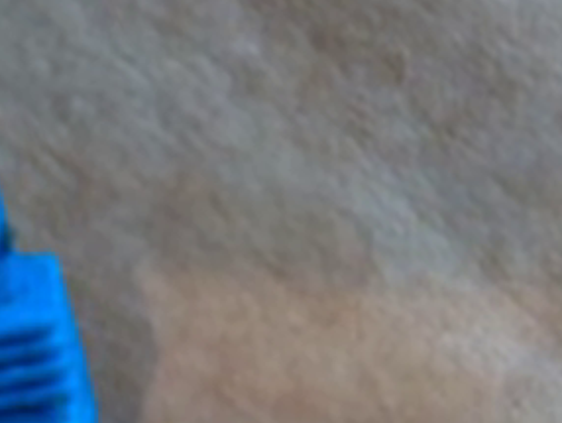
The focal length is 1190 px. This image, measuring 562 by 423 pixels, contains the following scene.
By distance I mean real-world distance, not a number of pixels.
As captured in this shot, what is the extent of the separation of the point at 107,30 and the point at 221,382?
3.4 cm

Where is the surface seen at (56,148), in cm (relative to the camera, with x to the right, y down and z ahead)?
(-2.0, -0.6, 10.7)

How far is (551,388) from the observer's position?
0.11m

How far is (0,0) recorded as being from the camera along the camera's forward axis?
0.10 meters

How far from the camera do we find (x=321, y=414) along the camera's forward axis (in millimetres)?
112

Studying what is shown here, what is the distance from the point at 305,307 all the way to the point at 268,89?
0.02 meters

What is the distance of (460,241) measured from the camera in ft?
0.36

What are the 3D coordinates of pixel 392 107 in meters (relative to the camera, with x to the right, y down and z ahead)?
(0.010, -0.009, 0.107)

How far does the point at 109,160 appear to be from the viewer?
0.352 ft

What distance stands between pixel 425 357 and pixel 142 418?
27 millimetres

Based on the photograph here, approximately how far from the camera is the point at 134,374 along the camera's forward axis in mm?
111

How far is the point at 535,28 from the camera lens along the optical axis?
4.15 inches

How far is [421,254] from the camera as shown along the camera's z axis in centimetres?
10.9

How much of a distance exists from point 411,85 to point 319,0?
0.43 inches

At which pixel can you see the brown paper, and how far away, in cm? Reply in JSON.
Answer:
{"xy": [421, 176], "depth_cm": 10.8}
